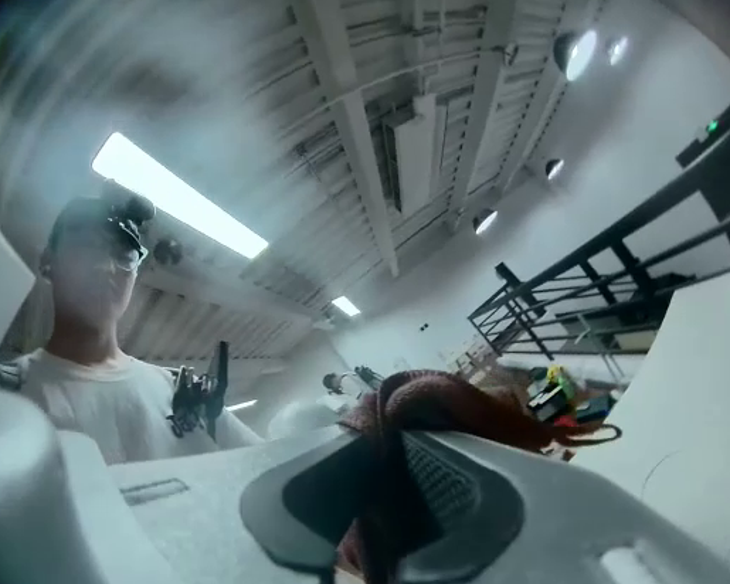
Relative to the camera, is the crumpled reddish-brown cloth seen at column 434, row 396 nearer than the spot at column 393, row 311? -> yes
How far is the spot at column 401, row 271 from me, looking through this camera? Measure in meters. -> 4.90
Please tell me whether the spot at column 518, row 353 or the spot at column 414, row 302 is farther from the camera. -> spot at column 414, row 302
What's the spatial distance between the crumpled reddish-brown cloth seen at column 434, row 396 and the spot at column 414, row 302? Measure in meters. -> 4.72
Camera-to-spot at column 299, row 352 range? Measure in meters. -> 4.89
